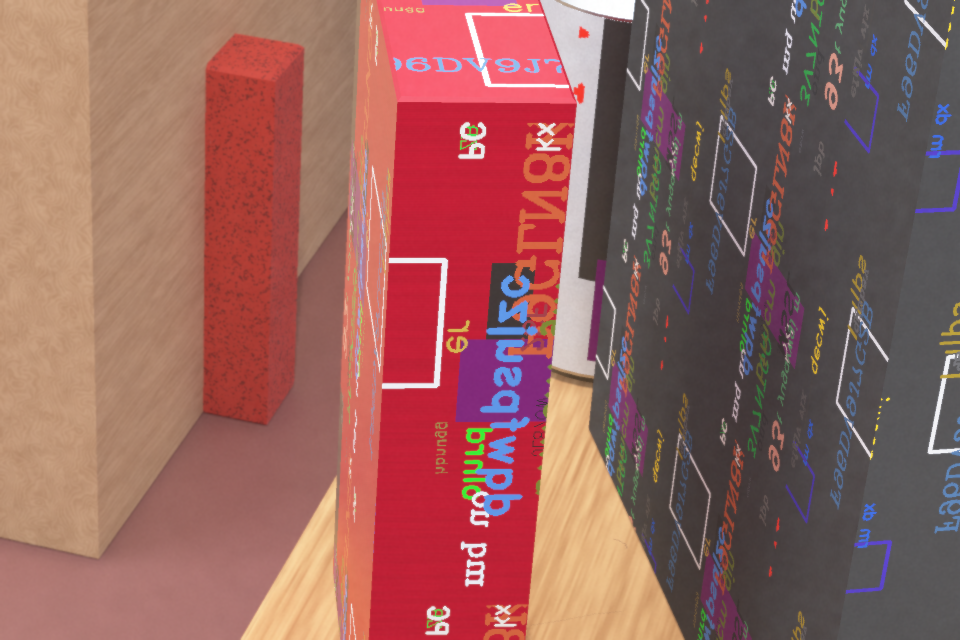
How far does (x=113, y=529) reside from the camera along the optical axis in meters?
1.891

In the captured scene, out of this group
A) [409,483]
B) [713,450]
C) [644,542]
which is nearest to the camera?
[409,483]

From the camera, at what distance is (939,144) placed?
42.3 centimetres

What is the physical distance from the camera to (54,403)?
5.923 feet

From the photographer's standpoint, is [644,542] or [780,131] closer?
[780,131]

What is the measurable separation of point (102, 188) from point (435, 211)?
1.308 m

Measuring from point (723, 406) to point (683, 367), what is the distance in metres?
0.031

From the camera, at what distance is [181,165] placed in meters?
1.885

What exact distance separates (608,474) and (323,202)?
1694mm

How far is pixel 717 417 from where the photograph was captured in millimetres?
550

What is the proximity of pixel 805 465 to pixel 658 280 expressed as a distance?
0.356 feet

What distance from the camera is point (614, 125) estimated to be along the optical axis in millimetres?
641

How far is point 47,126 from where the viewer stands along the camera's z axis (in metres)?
1.684

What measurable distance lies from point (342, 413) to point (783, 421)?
4.58 inches

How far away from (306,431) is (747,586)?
1.537 meters

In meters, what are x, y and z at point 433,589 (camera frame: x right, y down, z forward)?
(-0.010, 0.057, 0.492)

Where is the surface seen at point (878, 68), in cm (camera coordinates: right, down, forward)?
(7.6, -4.8, 44.3)

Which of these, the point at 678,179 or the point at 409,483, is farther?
the point at 678,179

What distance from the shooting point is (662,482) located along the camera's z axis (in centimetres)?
59.6

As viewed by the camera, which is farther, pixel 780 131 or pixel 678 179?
pixel 678 179

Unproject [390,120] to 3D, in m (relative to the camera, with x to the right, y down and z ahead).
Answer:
(-0.017, -0.038, 0.445)

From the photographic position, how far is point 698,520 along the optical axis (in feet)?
1.865

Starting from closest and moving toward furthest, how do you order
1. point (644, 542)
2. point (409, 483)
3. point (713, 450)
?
point (409, 483)
point (713, 450)
point (644, 542)
